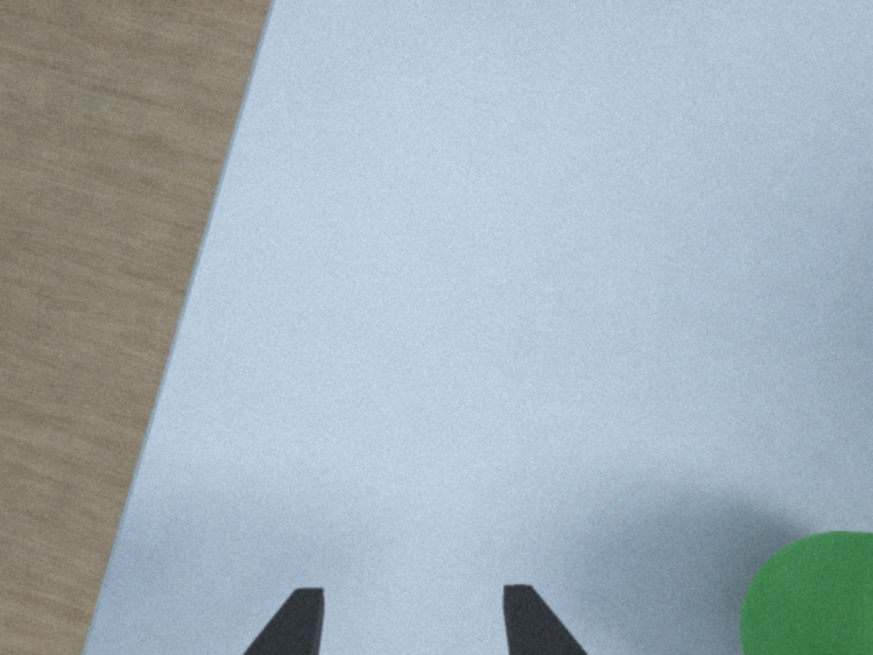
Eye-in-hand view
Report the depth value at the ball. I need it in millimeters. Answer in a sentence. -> The range from the camera to the ball is 117 millimetres.
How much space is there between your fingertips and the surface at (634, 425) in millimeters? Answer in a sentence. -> The distance from the fingertips to the surface at (634, 425) is 63 millimetres.
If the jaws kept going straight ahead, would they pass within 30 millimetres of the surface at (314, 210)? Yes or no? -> no
